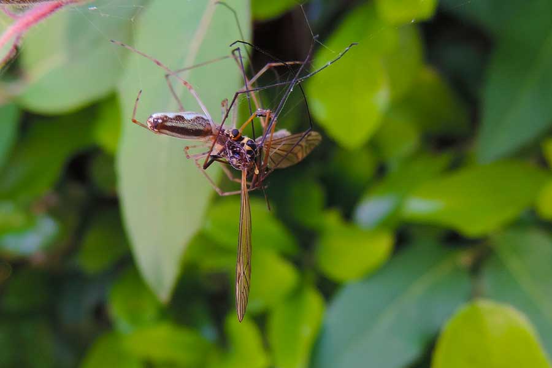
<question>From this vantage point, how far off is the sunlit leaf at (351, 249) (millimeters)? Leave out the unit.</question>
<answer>148</answer>
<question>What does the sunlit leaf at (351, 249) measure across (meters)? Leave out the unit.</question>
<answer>0.015</answer>
